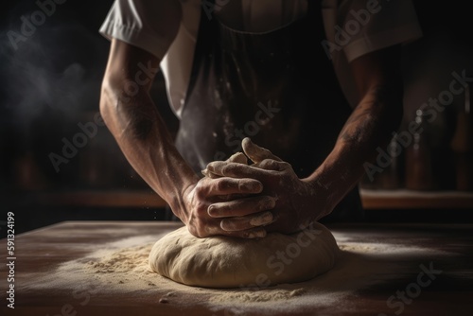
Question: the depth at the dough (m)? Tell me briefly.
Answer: Maybe 1.056 m.

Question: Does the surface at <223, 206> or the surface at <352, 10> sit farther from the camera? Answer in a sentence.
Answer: I think the surface at <352, 10>.

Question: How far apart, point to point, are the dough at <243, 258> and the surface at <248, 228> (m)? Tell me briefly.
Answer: Approximately 0.050 m.

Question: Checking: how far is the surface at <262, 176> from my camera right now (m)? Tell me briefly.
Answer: Close to 1.095 m.

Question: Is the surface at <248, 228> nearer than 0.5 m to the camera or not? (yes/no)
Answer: no

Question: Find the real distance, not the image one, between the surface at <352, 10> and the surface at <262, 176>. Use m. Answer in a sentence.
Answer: It's about 0.532 m.

